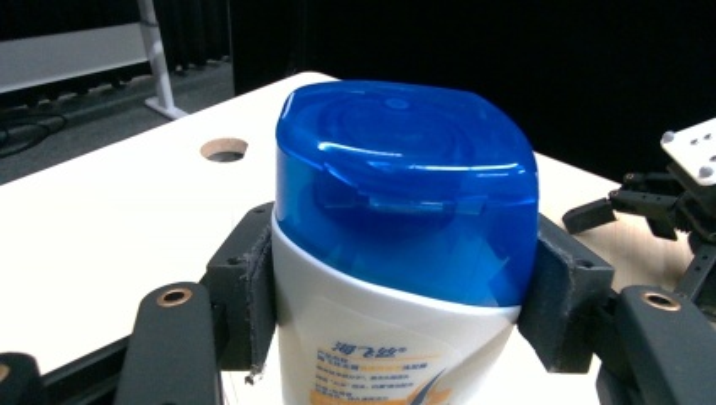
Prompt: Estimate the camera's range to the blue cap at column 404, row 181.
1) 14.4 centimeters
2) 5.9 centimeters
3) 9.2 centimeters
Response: 2) 5.9 centimeters

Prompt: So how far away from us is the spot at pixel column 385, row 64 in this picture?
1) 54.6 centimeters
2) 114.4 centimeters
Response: 2) 114.4 centimeters

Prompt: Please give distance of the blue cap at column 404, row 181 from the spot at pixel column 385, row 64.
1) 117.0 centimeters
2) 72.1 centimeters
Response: 1) 117.0 centimeters

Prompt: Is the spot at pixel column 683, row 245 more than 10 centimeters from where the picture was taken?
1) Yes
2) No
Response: 1) Yes

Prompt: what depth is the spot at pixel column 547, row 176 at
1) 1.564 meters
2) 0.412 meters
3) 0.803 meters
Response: 2) 0.412 meters

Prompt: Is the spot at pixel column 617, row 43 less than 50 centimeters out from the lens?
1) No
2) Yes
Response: 1) No

